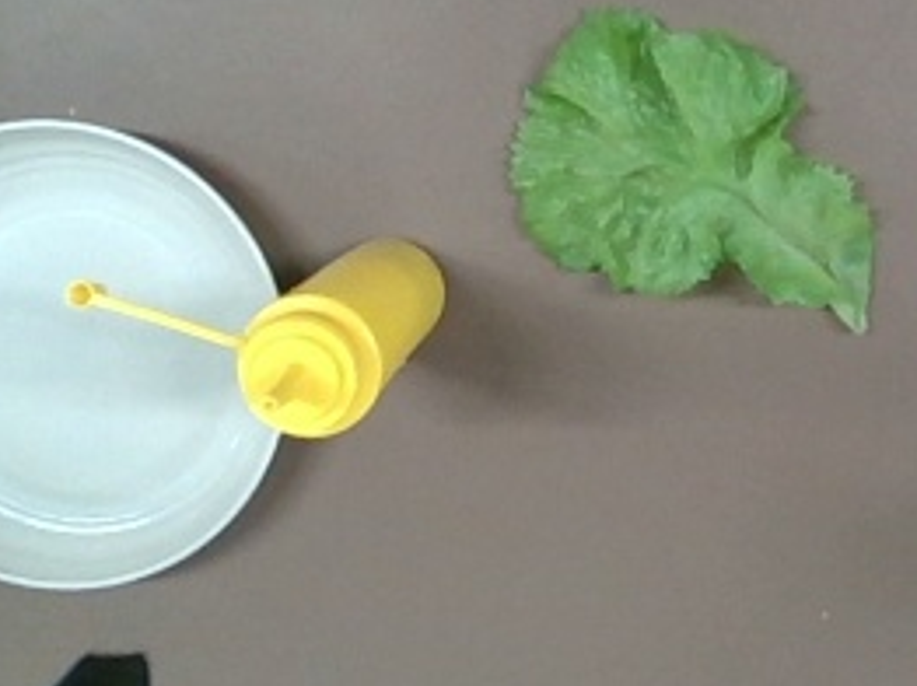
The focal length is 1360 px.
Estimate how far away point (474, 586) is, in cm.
59.2
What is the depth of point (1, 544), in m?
0.576
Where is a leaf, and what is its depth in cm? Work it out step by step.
Position in the image: (659, 176)
Edges: (518, 133), (853, 187)
Span in the image = sqrt((853 - 518)^2 + (187 - 133)^2) = 339 px
Actual span: about 14.0 cm
Distance from the camera = focal length * actual span / span in the image = 1360 * 14.0 / 339 = 56.2 cm
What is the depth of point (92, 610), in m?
0.596
